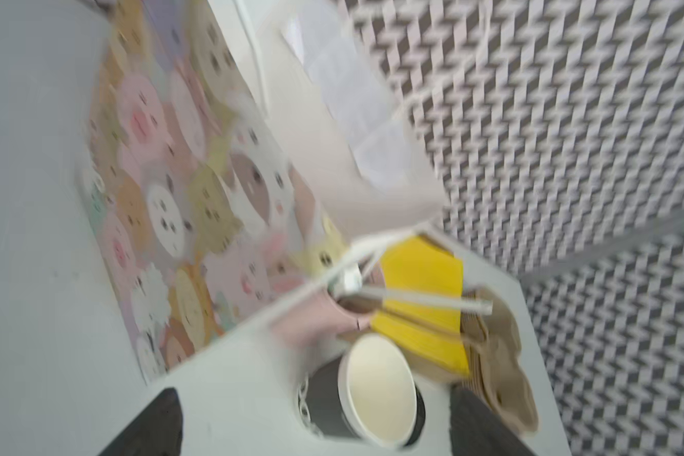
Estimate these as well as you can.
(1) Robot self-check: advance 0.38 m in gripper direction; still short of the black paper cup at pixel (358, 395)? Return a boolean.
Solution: False
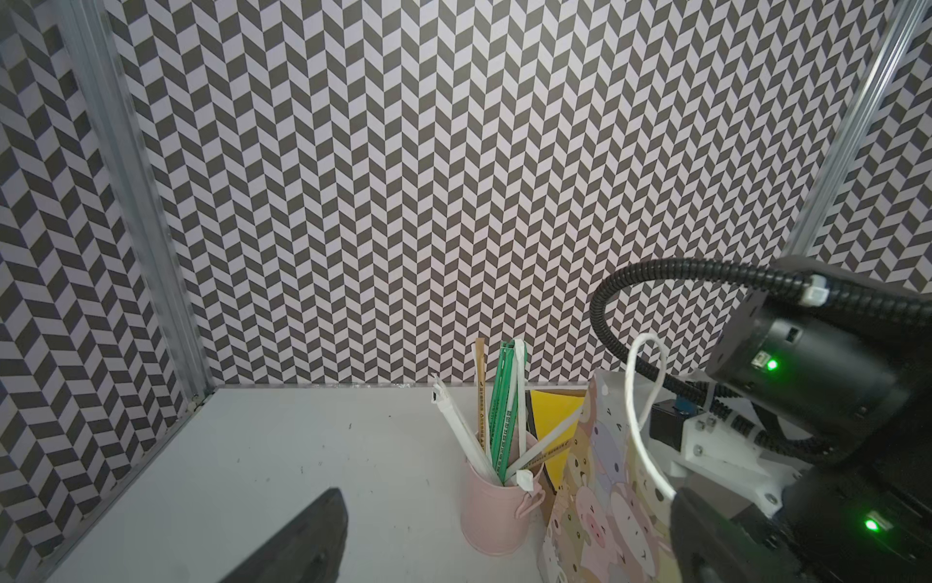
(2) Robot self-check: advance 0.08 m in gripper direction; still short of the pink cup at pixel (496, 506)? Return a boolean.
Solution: True
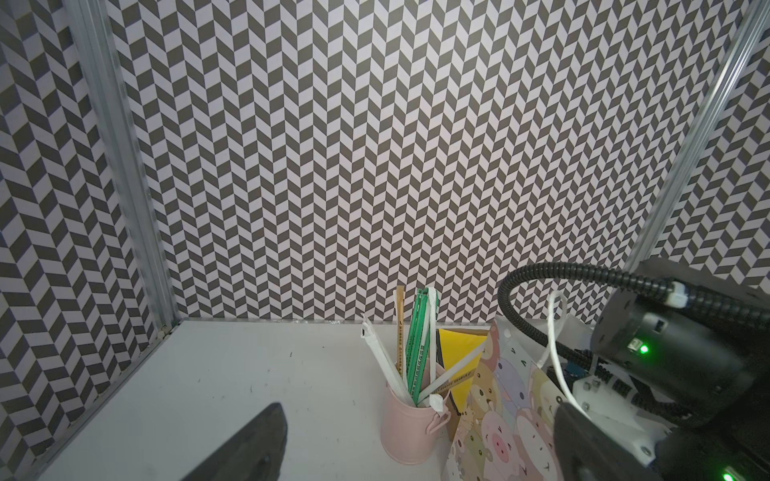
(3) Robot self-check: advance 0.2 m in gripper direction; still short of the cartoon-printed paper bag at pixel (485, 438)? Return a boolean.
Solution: False
